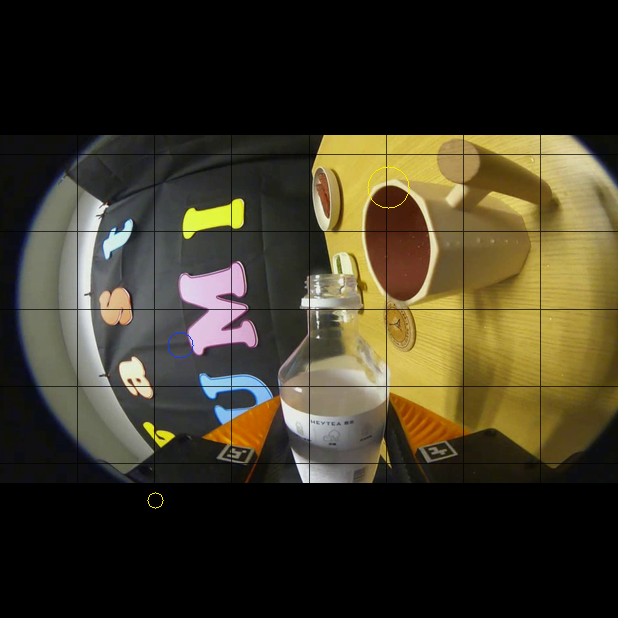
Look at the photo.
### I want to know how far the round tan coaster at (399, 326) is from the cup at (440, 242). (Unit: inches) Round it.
11 inches

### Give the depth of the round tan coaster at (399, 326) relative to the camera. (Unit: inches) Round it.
13 inches

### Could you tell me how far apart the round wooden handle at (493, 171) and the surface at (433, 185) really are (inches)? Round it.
2 inches

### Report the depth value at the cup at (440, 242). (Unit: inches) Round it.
3 inches

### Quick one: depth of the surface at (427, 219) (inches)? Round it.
3 inches

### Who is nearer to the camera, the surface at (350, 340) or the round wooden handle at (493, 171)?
the round wooden handle at (493, 171)

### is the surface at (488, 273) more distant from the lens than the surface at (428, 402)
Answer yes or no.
no

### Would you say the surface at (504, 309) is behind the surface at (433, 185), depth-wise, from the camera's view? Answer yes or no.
yes

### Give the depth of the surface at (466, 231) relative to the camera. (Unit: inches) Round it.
3 inches

